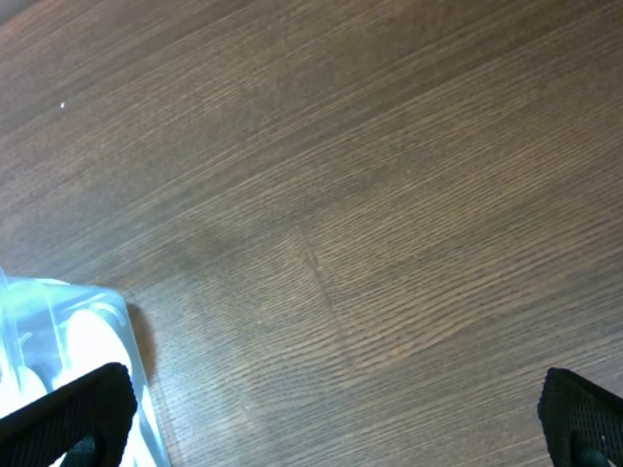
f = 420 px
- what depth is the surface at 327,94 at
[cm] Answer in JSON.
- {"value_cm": 28.1}
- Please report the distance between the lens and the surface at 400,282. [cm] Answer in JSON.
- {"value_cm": 24.9}
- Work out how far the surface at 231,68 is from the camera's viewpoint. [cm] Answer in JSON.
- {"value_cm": 30.4}
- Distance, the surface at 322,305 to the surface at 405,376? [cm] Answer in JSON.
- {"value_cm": 6.4}
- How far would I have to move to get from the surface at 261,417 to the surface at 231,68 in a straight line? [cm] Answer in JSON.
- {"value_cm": 23.7}
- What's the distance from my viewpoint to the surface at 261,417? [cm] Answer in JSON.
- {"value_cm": 26.0}
